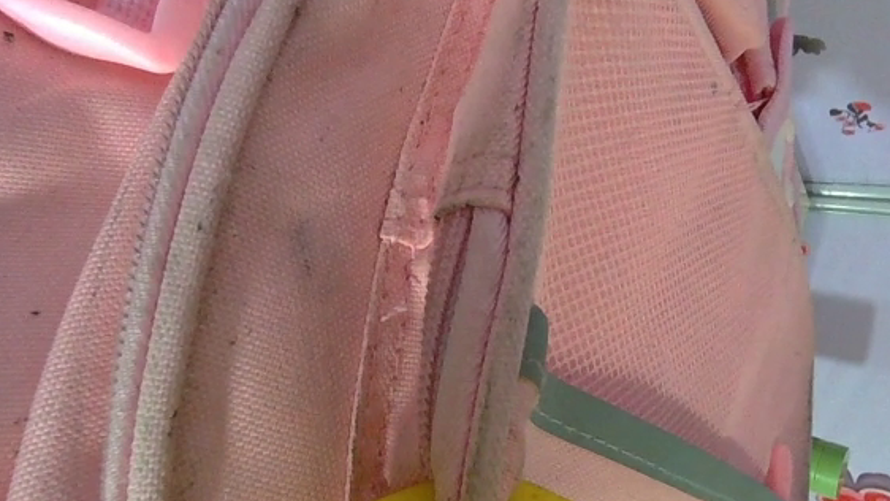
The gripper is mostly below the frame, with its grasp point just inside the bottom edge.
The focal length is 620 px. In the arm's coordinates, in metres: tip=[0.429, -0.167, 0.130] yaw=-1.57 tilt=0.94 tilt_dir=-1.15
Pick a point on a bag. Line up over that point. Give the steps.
Bag: pixel (249, 292)
Where the gripper would land: (379, 440)
Offset right in the image ≈ -0.022 m
Offset up in the image ≈ 0.029 m
Image right, in the arm's axes = (cos(yaw), sin(yaw)) = (cos(-1.57), sin(-1.57)) = (0.001, -1.000)
Image up, in the arm's axes = (-sin(yaw), cos(yaw)) = (1.000, 0.001)
Move = offset right * image right + offset up * image up = -0.022 * (0.001, -1.000) + 0.029 * (1.000, 0.001) = (0.029, 0.022) m
New position = tip + move = (0.429, -0.167) + (0.029, 0.022) = (0.458, -0.145) m
Distance to move = sqrt(0.029^2 + 0.022^2) = 0.036 m
Lined up before the move (within 0.02 m)? 0.036 >= 0.02, so no
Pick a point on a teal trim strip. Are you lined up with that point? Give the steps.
Teal trim strip: pixel (569, 414)
Where the gripper would land: (379, 440)
Offset right in the image ≈ 0.021 m
Offset up in the image ≈ 0.005 m
Image right, in the arm's axes = (cos(yaw), sin(yaw)) = (cos(-1.57), sin(-1.57)) = (0.001, -1.000)
Image up, in the arm's axes = (-sin(yaw), cos(yaw)) = (1.000, 0.001)
Move = offset right * image right + offset up * image up = 0.021 * (0.001, -1.000) + 0.005 * (1.000, 0.001) = (0.005, -0.021) m
New position = tip + move = (0.429, -0.167) + (0.005, -0.021) = (0.434, -0.188) m
Distance to move = sqrt(0.005^2 + (-0.021)^2) = 0.022 m
Lined up (within 0.02 m)? 0.022 >= 0.02, so no
